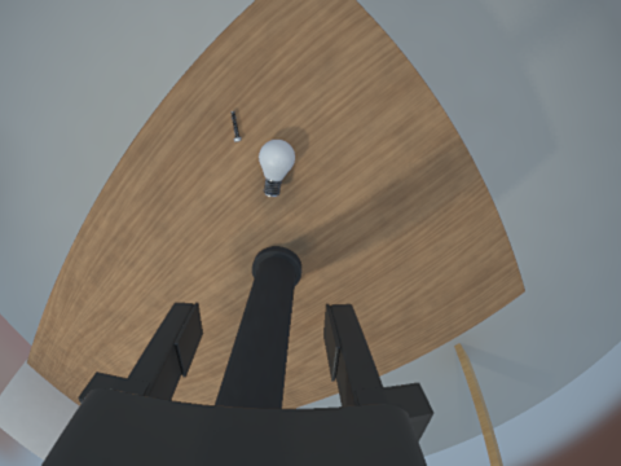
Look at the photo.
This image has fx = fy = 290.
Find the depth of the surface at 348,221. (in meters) about 0.482 m
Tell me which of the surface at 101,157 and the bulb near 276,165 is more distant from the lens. the surface at 101,157
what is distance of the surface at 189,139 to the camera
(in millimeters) about 417 mm
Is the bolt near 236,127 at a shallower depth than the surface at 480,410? yep
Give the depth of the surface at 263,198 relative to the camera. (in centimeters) about 46.5 cm
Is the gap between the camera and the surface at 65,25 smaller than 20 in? nope
